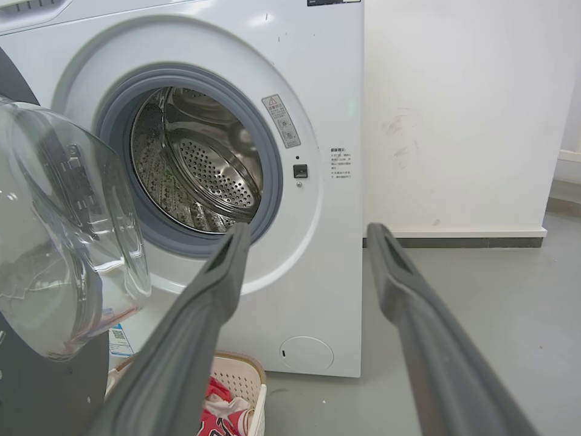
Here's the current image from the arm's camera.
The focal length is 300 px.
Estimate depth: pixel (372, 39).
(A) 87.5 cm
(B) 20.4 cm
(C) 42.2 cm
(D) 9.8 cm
A
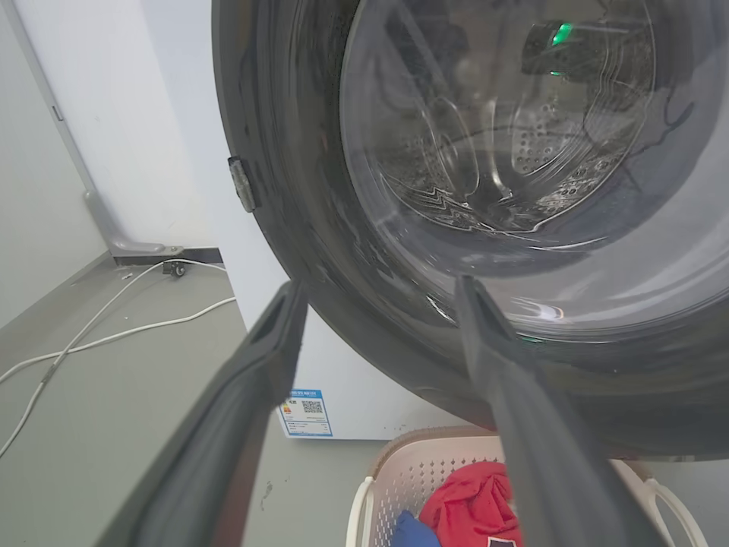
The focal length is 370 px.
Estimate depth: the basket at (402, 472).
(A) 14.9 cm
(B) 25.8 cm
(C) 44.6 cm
C
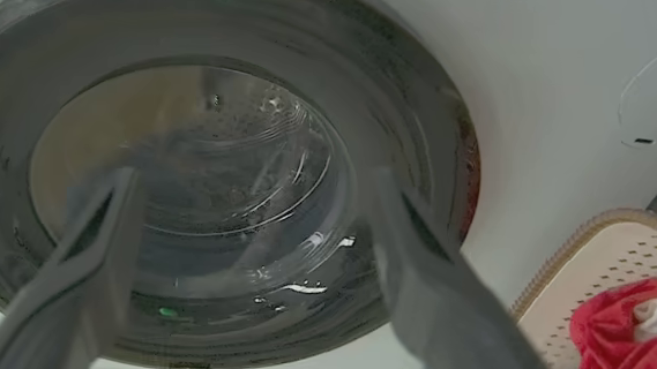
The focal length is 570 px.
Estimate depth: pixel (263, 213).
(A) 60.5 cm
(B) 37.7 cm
A
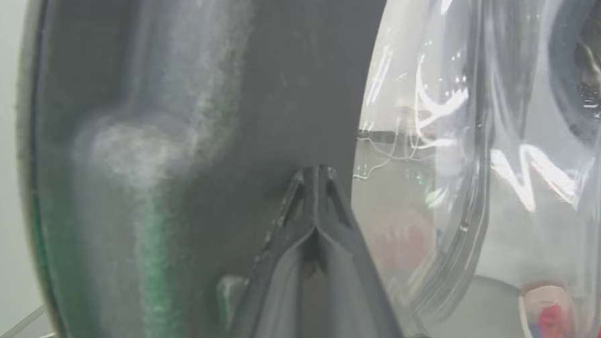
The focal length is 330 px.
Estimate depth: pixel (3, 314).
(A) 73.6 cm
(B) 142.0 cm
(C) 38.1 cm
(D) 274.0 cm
A
